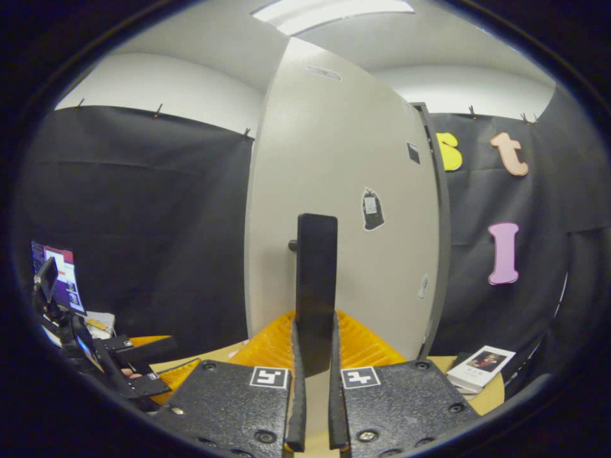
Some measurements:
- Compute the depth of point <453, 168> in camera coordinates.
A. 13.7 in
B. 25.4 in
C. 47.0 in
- B. 25.4 in
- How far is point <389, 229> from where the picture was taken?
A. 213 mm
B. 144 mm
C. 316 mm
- A. 213 mm
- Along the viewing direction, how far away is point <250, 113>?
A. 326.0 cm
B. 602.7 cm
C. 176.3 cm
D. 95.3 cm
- C. 176.3 cm
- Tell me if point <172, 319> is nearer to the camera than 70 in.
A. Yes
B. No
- A. Yes
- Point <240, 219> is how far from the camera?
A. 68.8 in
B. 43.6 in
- B. 43.6 in
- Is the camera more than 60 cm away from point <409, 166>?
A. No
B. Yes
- A. No
